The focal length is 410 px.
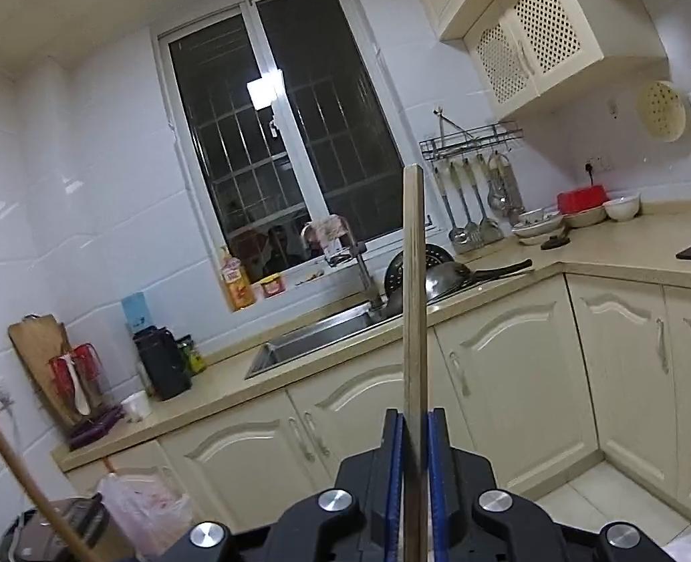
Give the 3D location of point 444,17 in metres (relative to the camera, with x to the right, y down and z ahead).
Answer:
(0.354, -1.103, 1.421)

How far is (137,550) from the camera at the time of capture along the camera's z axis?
0.88 meters

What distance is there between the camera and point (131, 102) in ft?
4.95

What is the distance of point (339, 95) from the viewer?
1.66 m

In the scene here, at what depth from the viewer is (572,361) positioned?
43.94 inches

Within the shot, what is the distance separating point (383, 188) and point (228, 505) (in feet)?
4.37

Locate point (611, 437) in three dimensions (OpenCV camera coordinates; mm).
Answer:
(855, 505, 1070)

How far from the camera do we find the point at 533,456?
113.9cm

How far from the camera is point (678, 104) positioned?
35.11 inches

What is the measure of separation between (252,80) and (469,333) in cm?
139.2

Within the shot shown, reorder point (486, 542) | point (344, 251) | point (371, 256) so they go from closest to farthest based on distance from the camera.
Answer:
point (486, 542), point (344, 251), point (371, 256)

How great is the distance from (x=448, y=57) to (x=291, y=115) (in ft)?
2.36

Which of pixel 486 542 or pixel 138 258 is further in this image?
pixel 138 258

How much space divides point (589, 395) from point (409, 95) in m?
1.35

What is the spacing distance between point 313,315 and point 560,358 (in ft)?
3.03

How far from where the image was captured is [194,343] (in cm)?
158.1

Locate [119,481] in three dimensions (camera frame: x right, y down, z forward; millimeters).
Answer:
(-701, 562, 992)

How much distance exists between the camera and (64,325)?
118.9 centimetres

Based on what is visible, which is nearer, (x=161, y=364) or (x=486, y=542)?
(x=486, y=542)

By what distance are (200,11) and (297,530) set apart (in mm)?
2111

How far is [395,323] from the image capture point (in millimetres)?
1089

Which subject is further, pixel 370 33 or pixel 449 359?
pixel 370 33

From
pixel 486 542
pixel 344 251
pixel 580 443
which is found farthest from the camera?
pixel 344 251
